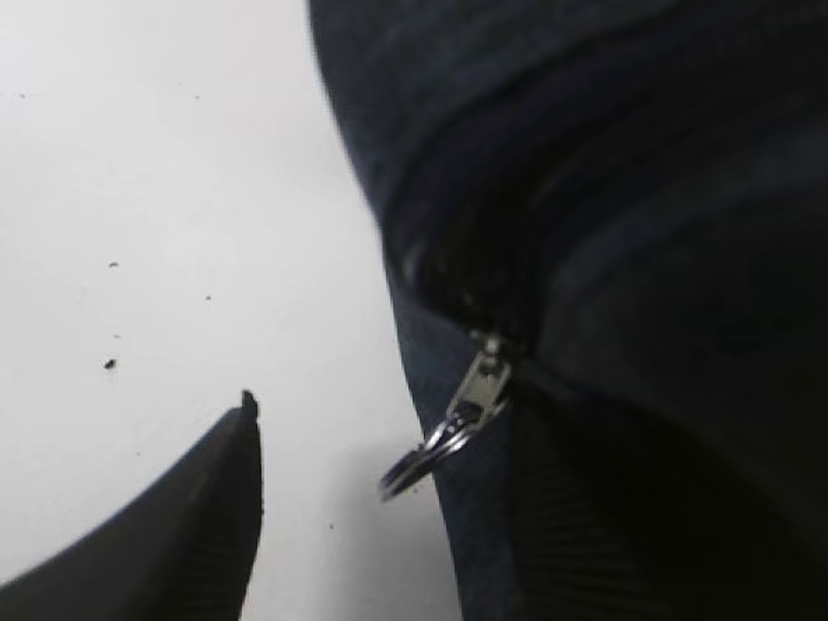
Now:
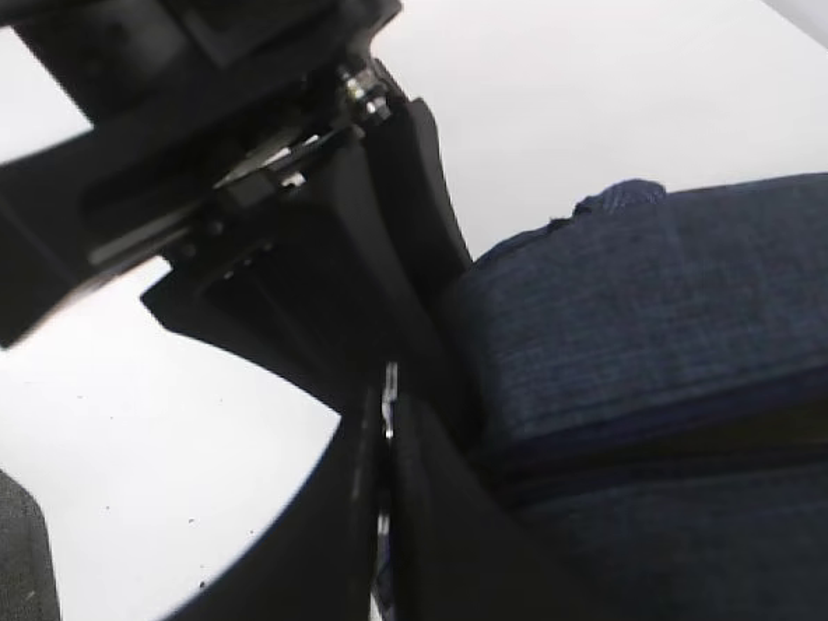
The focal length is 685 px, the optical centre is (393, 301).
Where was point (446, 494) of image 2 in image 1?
on the gripper
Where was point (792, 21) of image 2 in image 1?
out of view
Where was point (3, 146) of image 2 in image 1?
out of view
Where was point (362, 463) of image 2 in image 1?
on the gripper
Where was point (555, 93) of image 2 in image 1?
out of view
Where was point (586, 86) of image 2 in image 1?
out of view
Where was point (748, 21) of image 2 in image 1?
out of view
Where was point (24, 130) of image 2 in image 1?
out of view
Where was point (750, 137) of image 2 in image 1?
out of view
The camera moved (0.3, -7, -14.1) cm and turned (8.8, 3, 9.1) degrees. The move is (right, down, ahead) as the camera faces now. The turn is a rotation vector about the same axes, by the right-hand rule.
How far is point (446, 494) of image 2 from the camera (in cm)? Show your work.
In image 1: it moves with the camera, so can't triangulate
Estimated depth ≈ 8.6 cm
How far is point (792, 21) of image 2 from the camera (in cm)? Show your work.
In image 1: out of view, so can't triangulate
Estimated depth ≈ 52.3 cm
